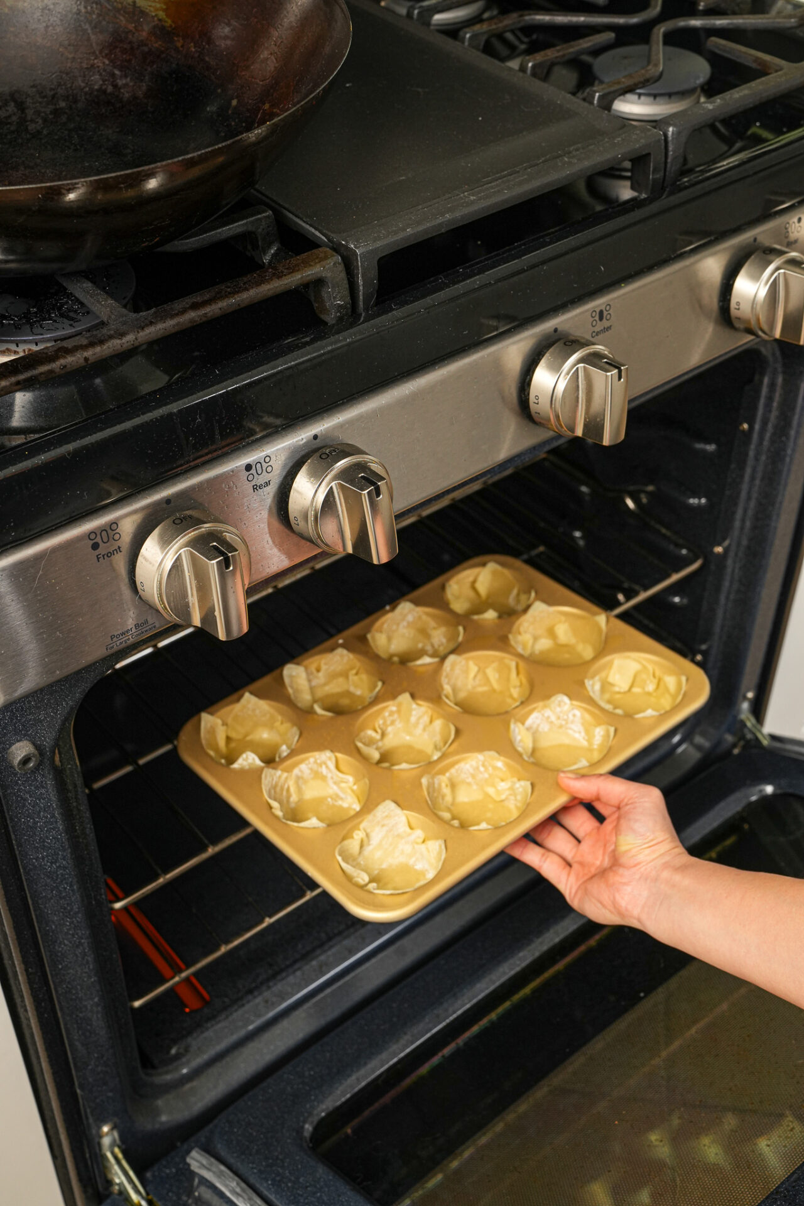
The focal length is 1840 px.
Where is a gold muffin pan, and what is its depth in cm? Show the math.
Position in the image: (464, 742)
Edges: (247, 818), (678, 655)
Size in the image = √((678 − 247)² + (818 − 655)²) = 461 px
Physical size ≈ 32.8 cm
Depth = focal length × physical size ÷ size in the image = 1840 × 32.8 ÷ 461 = 130.9 cm
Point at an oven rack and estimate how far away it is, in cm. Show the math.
Position in the image: (281, 633)
Edges: (103, 860), (604, 488)
Size in the image = √((604 − 103)² + (860 − 488)²) = 624 px
Physical size ≈ 49.8 cm
Depth = focal length × physical size ÷ size in the image = 1840 × 49.8 ÷ 624 = 146.8 cm
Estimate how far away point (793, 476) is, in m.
1.35
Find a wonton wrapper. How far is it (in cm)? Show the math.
Position in the image: (389, 853)
Edges: (335, 850), (443, 857)
Size in the image = √((443 − 335)² + (857 − 850)²) = 108 px
Physical size ≈ 7.3 cm
Depth = focal length × physical size ÷ size in the image = 1840 × 7.3 ÷ 108 = 124.4 cm
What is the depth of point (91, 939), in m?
1.13
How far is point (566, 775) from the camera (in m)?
1.28
